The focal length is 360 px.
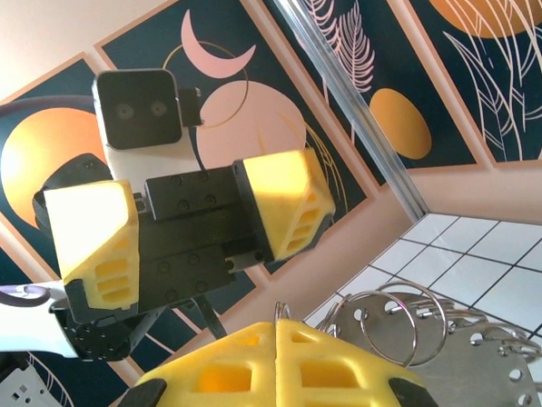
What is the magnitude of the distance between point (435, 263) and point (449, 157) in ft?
0.703

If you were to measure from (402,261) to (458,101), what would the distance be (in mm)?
336

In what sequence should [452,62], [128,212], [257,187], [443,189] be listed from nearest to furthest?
[128,212] → [257,187] → [452,62] → [443,189]

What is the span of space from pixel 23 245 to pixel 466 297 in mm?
819

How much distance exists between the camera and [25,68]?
0.687m

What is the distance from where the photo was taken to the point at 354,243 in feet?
2.922

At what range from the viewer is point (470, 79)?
1.874 feet

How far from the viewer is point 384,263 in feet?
2.631

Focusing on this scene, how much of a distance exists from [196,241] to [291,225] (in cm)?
6.1

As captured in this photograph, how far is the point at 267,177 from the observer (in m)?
0.175

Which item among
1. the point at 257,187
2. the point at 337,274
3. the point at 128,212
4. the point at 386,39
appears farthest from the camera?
the point at 337,274

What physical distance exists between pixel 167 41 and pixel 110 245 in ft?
2.476

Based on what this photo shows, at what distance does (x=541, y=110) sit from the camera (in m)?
0.506

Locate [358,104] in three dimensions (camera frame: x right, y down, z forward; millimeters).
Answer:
(206, -233, 851)

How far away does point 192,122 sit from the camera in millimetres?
216

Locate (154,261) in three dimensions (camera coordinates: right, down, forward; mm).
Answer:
(-60, 30, 184)

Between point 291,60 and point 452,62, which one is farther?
point 291,60

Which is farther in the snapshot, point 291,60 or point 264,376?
point 291,60

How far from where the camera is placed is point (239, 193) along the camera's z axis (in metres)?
0.210

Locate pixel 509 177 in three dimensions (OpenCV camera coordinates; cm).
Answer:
(41.9, -4.5, 62.7)

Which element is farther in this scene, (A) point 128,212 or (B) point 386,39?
(B) point 386,39

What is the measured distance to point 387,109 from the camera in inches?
31.29

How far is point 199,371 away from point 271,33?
85.6 centimetres
